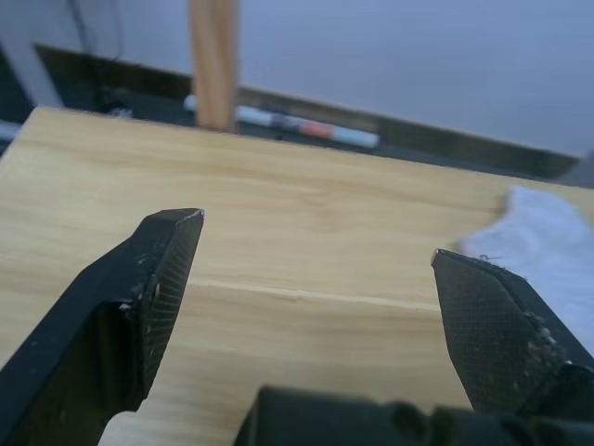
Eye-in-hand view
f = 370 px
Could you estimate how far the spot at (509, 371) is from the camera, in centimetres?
approximately 7.1cm
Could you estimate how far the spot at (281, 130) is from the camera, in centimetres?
approximately 119.1cm
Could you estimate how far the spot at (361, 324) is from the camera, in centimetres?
approximately 18.8cm
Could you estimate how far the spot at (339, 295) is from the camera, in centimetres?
approximately 19.7cm
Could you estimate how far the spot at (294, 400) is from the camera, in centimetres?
approximately 5.2cm
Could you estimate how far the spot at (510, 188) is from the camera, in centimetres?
approximately 23.9cm
